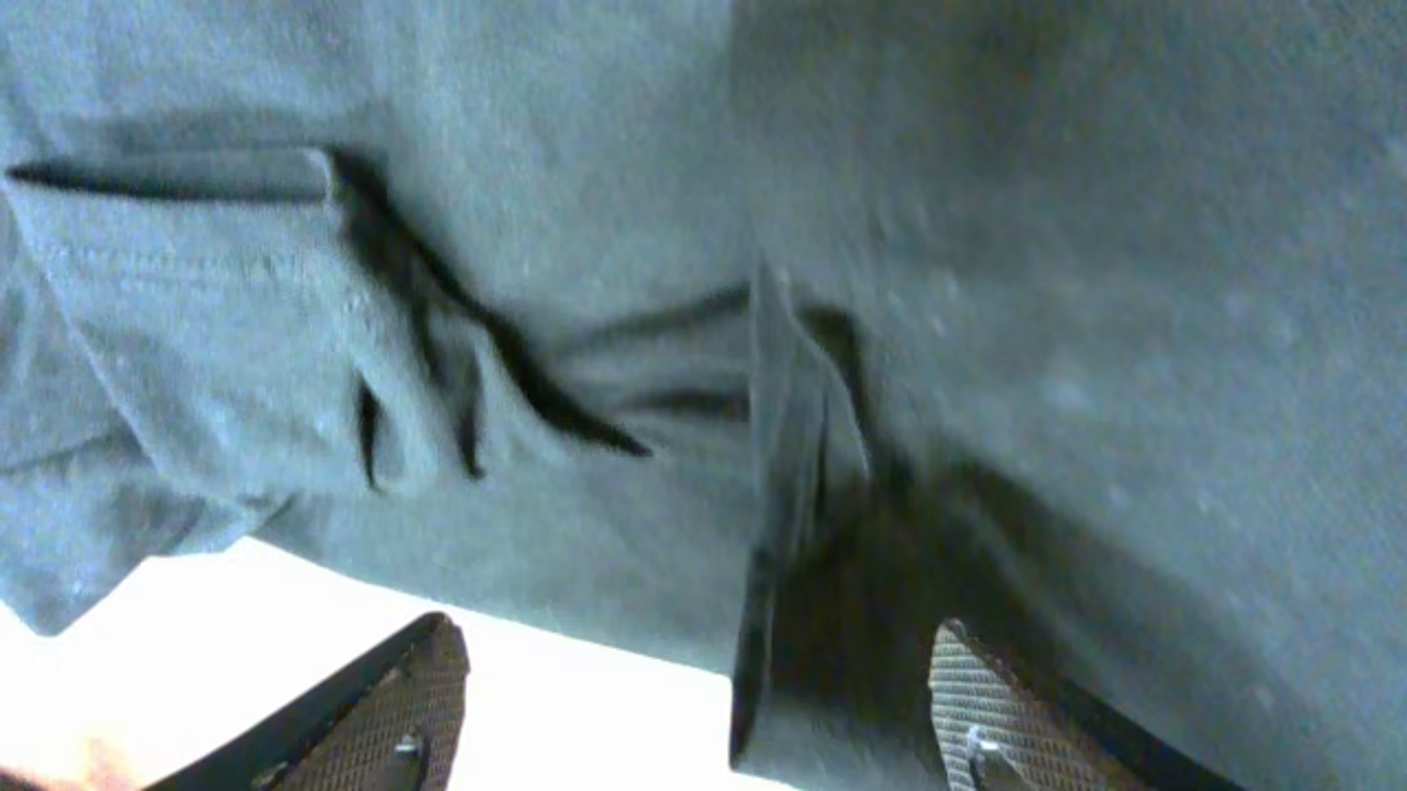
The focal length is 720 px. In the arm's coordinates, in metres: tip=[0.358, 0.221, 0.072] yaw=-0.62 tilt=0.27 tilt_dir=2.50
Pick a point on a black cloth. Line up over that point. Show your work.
Black cloth: pixel (750, 332)
Spot straight below the gripper: (776, 446)
Gap right in the image: about -0.006 m
Gap up in the image: about 0.023 m
Image right, in the arm's axes = (cos(yaw), sin(yaw)) = (cos(-0.62), sin(-0.62)) = (0.814, -0.581)
Image up, in the arm's axes = (-sin(yaw), cos(yaw)) = (0.581, 0.814)
Move = gap right * image right + gap up * image up = -0.006 * (0.814, -0.581) + 0.023 * (0.581, 0.814) = (0.008, 0.022) m
Target = tip + move = (0.358, 0.221) + (0.008, 0.022) = (0.366, 0.243) m
Distance to move = sqrt(0.008^2 + 0.022^2) = 0.023 m
Lined up before the move (within 0.02 m)? 0.023 >= 0.02, so no
